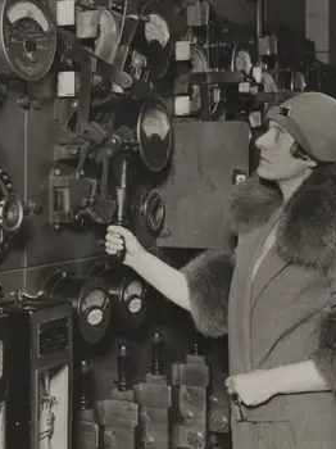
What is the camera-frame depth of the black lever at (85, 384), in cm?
238.1
